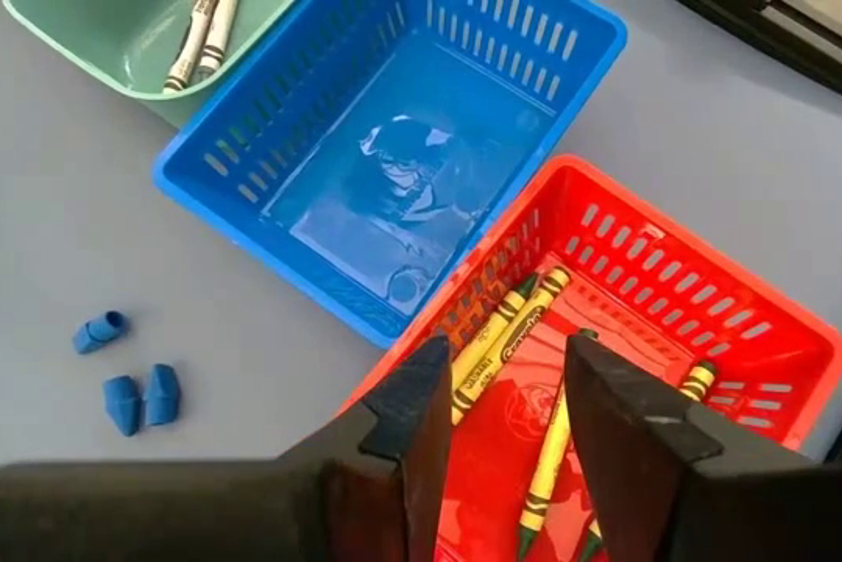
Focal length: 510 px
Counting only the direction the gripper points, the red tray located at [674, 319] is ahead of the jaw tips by 8.7cm.
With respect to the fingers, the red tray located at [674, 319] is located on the right.
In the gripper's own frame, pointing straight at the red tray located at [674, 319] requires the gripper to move down.
